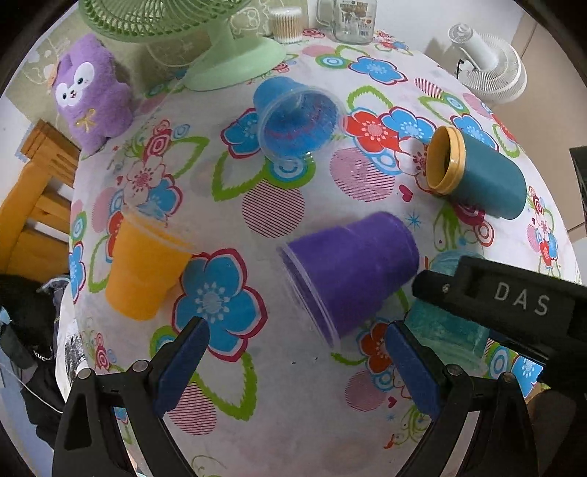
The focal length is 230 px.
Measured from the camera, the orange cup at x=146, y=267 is 0.13 m away.
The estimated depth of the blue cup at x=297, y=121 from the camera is 0.20 m.
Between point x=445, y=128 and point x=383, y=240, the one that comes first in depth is point x=383, y=240.
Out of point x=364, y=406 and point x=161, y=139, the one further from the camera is point x=161, y=139.
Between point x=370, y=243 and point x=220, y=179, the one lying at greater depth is point x=220, y=179.
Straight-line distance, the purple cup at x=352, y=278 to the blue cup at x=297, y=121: 0.17 m.
